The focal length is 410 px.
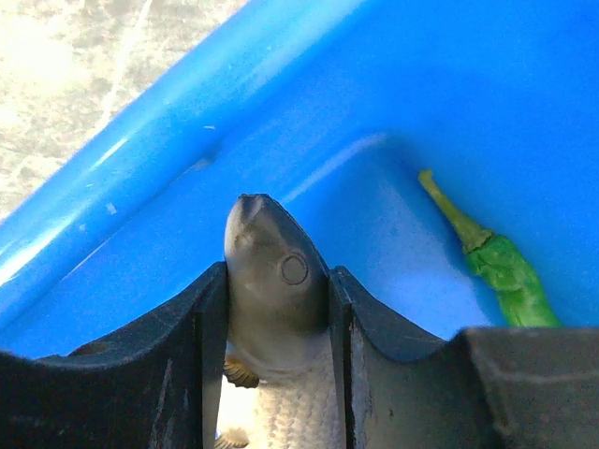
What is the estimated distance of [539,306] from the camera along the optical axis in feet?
0.632

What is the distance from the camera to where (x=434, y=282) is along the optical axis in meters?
0.211

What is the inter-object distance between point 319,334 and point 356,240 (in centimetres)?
8.2

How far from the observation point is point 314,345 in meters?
0.136

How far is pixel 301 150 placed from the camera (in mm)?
204

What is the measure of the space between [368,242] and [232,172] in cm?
7.8

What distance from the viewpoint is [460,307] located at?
8.35 inches

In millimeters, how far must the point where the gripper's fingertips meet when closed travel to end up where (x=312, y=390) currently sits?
42

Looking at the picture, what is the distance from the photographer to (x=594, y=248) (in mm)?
195

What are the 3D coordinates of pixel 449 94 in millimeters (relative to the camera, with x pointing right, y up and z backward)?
(73, 63, -196)

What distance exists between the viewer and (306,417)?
0.143 m

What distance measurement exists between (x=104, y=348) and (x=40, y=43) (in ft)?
0.659

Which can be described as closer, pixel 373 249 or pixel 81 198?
pixel 81 198

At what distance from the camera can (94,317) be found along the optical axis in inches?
8.46

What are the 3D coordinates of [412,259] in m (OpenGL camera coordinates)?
(0.058, -0.018, -0.210)

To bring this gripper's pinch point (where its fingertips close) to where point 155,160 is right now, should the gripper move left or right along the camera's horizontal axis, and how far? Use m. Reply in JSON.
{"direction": "left", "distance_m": 0.024}

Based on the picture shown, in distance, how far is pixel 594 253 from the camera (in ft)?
0.639

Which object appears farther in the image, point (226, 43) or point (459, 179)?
point (459, 179)

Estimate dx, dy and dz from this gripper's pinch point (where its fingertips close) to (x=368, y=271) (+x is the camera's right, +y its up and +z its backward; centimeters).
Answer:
(4.2, -0.7, -6.2)

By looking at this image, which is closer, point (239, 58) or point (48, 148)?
point (239, 58)

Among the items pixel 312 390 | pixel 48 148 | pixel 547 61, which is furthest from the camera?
pixel 48 148

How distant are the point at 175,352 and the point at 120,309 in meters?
0.156

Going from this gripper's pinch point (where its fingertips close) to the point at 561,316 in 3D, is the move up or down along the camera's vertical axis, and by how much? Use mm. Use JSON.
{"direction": "down", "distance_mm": 27}

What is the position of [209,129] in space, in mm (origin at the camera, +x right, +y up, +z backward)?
(-20, 21, -89)

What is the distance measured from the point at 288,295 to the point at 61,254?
65 millimetres

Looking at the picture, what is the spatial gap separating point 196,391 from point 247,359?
4.7cm

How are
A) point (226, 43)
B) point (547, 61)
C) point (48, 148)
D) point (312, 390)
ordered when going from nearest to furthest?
point (226, 43)
point (312, 390)
point (547, 61)
point (48, 148)
